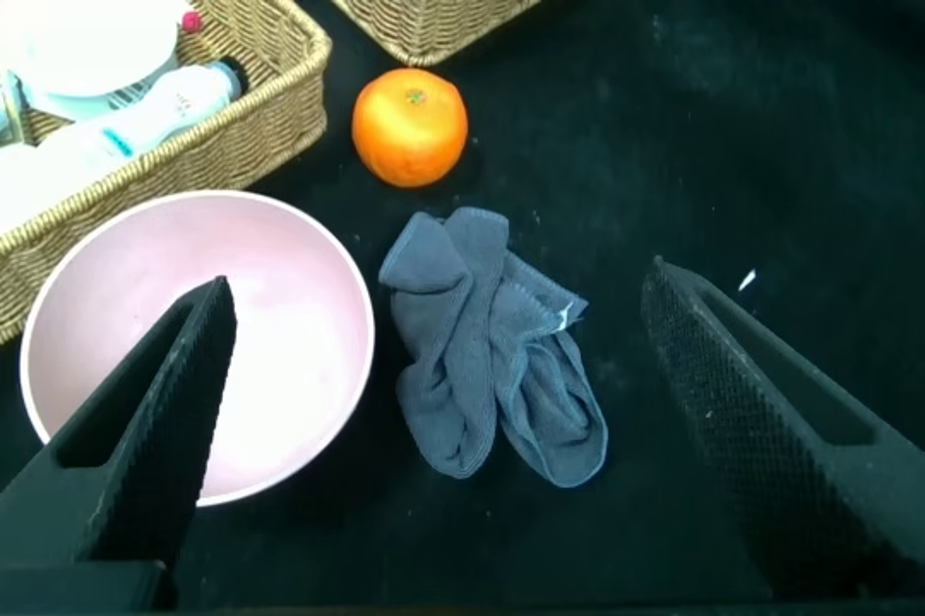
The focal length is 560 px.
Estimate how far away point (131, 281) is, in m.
0.28
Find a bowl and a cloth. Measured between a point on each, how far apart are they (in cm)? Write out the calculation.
Bowl: at (276, 343), depth ≈ 30.4 cm
Cloth: at (499, 370), depth ≈ 26.4 cm
Difference in the image plane ≈ 11.5 cm
Depth difference = 30.4 − 26.4 = 4.0 cm
Distance = √(difference in the image plane² + depth difference²) = √(11.5² + 4.0²) = 12.2 cm
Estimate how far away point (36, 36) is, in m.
0.33
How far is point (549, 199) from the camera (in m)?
0.38
